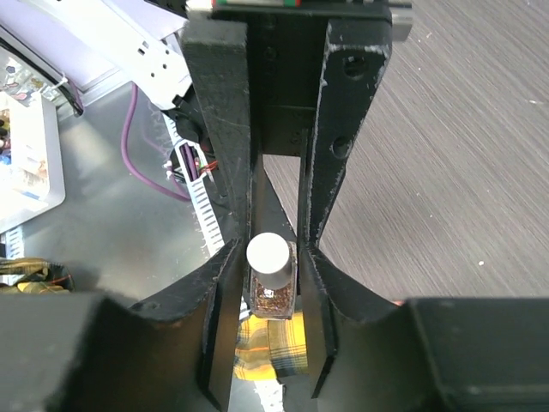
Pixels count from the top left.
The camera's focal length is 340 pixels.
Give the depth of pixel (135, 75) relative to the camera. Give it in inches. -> 15.6 inches
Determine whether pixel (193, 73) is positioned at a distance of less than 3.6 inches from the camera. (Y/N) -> N
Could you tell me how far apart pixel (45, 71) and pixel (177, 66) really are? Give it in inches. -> 16.3 inches
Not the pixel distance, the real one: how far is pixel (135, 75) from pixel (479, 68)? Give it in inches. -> 18.8 inches
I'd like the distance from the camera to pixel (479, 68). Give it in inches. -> 19.3 inches
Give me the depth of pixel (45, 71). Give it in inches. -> 25.5 inches
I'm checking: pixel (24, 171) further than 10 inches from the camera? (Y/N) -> Y
